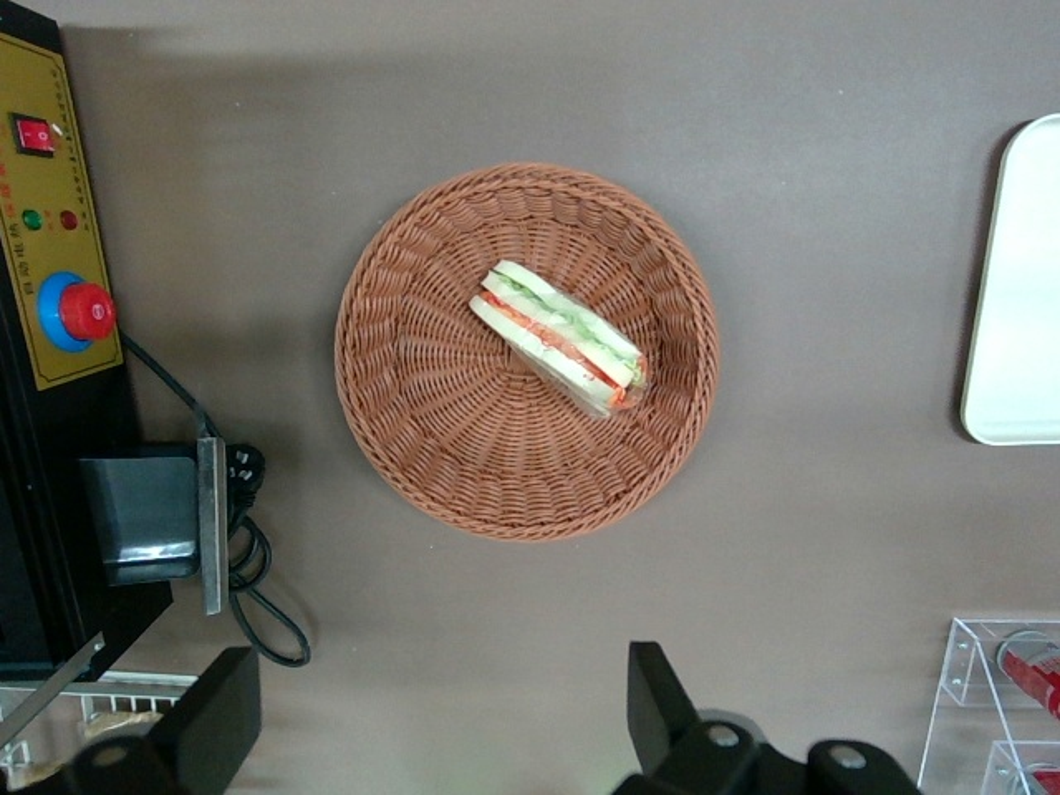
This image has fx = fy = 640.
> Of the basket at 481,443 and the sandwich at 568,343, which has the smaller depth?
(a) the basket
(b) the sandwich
b
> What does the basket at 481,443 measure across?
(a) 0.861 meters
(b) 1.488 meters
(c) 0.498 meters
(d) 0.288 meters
d
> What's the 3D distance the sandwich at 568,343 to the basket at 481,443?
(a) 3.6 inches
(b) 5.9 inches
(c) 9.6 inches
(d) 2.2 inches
b
